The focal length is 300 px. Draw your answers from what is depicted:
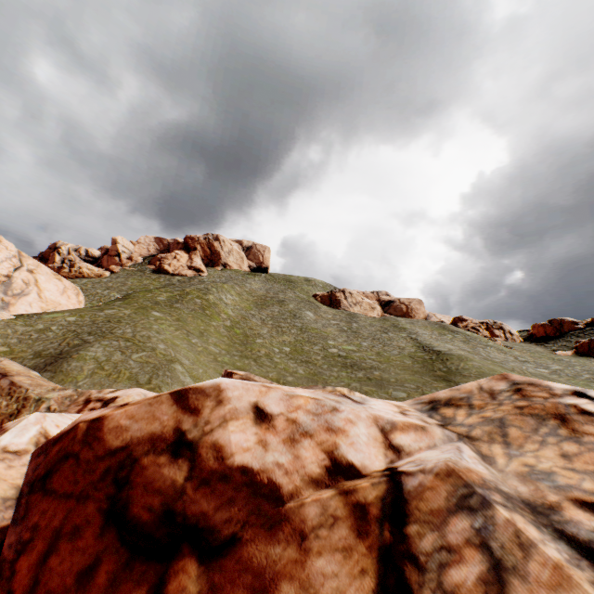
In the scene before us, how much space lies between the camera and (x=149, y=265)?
74500 millimetres

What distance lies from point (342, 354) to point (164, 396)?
103 feet

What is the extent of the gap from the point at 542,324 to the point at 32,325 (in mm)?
79424

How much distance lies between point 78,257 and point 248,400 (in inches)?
3710

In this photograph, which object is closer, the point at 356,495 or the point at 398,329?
the point at 356,495

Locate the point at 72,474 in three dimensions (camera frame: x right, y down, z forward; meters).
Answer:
(-2.99, 2.37, 3.96)

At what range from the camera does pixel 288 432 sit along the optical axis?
455 cm

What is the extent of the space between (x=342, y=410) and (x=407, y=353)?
1339 inches

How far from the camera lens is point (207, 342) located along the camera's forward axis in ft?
96.0

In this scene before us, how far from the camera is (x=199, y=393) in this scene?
4.67 m

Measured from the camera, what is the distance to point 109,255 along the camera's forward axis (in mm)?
75312

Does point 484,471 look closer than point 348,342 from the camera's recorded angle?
Yes

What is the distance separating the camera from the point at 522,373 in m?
31.1

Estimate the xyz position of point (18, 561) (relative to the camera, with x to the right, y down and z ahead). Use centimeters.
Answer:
(-346, 328, 369)

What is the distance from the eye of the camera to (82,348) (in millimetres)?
19312

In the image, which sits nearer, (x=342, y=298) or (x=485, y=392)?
(x=485, y=392)

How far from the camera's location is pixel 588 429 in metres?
4.98

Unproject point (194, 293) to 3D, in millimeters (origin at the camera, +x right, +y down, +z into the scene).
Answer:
(-14492, -459, 41969)

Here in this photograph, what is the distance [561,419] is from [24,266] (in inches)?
1446

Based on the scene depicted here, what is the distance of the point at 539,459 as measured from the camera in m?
4.62

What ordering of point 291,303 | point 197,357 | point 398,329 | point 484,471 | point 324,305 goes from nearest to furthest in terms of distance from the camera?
point 484,471 → point 197,357 → point 398,329 → point 291,303 → point 324,305

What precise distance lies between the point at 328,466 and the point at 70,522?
3364 millimetres

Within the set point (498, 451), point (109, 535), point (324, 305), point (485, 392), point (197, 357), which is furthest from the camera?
point (324, 305)
